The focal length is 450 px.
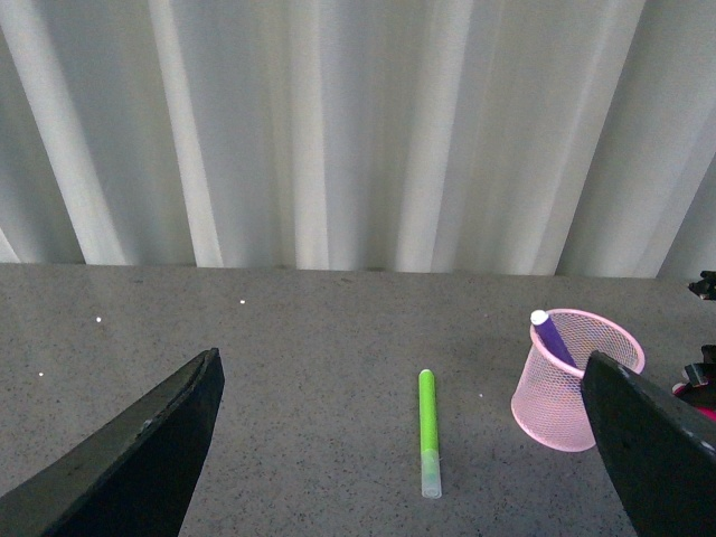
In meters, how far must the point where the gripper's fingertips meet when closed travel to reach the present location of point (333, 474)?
0.31

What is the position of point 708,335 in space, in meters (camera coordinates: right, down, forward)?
(0.445, 0.076, 0.561)

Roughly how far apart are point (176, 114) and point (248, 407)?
13.35 inches

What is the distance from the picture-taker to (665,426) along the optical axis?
0.247 feet

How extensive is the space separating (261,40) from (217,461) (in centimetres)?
45.6

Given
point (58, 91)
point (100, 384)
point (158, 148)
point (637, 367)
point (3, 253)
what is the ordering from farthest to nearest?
point (3, 253), point (158, 148), point (58, 91), point (100, 384), point (637, 367)

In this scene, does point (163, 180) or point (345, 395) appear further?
point (163, 180)

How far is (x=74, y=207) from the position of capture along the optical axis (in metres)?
0.58

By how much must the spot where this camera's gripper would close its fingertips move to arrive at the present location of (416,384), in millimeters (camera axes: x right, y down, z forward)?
(52, 92, 364)

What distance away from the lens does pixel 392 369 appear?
0.48m

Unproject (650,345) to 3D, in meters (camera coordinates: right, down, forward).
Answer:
(0.356, 0.085, 0.538)

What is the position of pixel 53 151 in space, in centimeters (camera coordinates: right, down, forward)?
(-36.9, -15.0, 53.5)

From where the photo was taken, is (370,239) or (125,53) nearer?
(125,53)

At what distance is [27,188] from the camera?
23.62 inches

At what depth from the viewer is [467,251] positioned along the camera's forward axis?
2.225 feet

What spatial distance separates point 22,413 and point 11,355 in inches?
3.91

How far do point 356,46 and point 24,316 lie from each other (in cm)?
50.5

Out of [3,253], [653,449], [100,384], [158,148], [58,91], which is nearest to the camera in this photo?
[653,449]

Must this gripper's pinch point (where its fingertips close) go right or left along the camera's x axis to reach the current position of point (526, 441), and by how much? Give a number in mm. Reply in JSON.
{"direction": "right", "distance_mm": 147}

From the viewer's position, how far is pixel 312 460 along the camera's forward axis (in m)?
0.39

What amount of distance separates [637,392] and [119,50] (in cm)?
61.2

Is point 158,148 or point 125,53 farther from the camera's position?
point 158,148

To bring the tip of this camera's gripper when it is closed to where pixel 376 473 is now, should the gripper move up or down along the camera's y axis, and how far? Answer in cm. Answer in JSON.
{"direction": "down", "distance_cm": 14.6}

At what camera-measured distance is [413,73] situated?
20.64 inches

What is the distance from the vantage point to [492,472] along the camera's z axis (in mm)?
382

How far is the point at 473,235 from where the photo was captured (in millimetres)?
668

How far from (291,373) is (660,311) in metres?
0.50
